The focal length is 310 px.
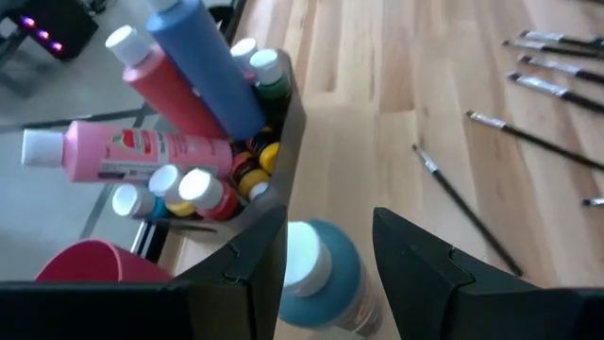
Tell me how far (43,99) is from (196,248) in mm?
3051

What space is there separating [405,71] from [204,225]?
0.28 m

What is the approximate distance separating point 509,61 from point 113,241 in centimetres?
169.9

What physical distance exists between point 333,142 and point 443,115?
11.8 cm

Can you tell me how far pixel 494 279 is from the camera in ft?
0.20

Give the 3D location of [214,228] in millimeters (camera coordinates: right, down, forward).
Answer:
(-72, 45, 246)

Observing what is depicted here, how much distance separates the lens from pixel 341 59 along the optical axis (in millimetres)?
408

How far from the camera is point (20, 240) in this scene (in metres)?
1.70

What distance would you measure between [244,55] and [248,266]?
27.2cm

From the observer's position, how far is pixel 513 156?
0.27m

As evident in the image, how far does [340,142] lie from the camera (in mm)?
340

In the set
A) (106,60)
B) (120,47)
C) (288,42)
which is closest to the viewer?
(120,47)

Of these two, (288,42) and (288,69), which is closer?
(288,69)

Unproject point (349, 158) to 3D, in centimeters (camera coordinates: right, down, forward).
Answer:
(4.9, -1.5, 32.6)

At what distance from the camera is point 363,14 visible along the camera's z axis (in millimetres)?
441

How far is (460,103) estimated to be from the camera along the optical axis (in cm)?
31.8

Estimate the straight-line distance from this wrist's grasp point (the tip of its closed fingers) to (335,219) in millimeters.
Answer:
189

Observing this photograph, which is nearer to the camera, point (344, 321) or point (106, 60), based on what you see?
point (344, 321)

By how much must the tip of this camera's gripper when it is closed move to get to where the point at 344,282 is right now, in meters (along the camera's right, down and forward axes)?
(0.008, 0.029, 0.024)

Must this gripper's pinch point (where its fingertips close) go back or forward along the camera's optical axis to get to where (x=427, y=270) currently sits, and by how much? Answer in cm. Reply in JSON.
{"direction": "back", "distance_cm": 4.1}

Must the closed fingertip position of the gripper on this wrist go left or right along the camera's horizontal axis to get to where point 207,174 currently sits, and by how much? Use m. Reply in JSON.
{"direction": "left", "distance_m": 0.084}

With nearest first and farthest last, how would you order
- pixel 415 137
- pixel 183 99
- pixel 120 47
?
1. pixel 120 47
2. pixel 183 99
3. pixel 415 137

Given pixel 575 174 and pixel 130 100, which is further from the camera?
pixel 130 100

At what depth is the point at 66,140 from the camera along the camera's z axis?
0.23m

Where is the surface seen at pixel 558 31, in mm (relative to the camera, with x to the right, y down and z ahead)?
(274, -152, 325)

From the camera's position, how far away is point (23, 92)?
267.4 centimetres
